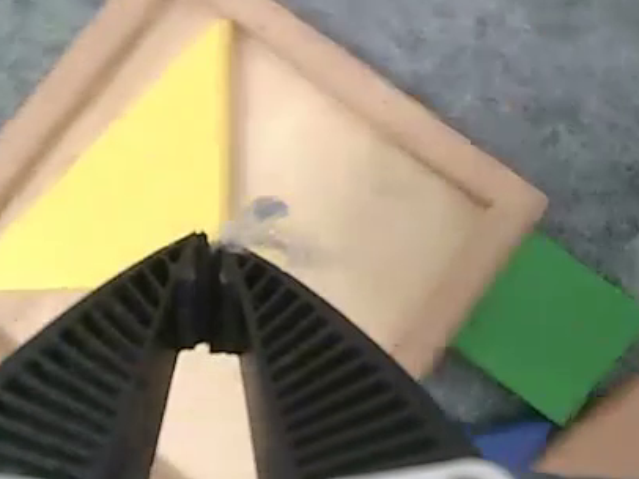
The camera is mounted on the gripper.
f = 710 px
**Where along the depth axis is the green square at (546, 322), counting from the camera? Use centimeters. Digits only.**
17.8

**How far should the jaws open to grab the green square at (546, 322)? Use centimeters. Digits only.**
3.5

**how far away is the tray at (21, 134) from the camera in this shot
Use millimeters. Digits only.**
196

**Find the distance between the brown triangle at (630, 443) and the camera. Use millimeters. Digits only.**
171

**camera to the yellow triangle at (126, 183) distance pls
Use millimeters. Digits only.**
194

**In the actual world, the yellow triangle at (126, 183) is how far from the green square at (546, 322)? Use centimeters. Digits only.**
11.4

